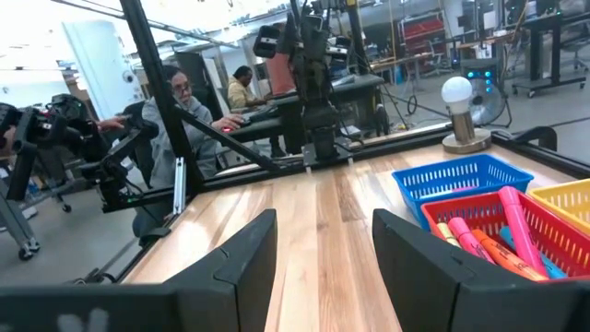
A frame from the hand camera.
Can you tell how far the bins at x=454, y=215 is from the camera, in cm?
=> About 36.4 cm
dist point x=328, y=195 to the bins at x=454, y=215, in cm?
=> About 26.9 cm
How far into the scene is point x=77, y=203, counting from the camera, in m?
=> About 4.111 m
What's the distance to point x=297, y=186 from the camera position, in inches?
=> About 26.9 in
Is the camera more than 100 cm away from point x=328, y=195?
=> No
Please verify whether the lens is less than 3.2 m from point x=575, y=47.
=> No
